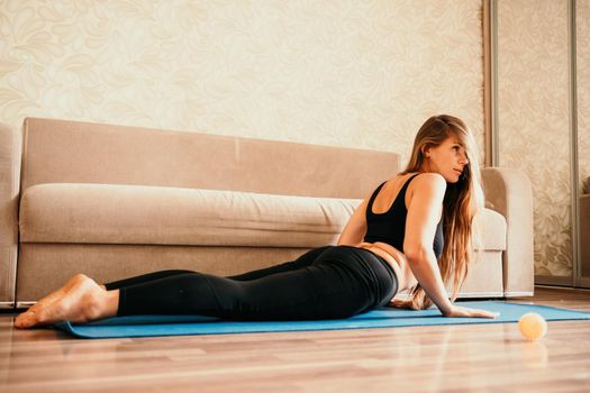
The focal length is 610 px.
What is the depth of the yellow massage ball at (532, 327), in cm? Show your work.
Edges: (517, 327), (547, 327)
Real size ≈ 7.2 cm
Size in pixels = 547 − 517 = 30 px
Depth = focal length × real size ÷ size in pixels = 610 × 7.2 ÷ 30 = 146.4 cm
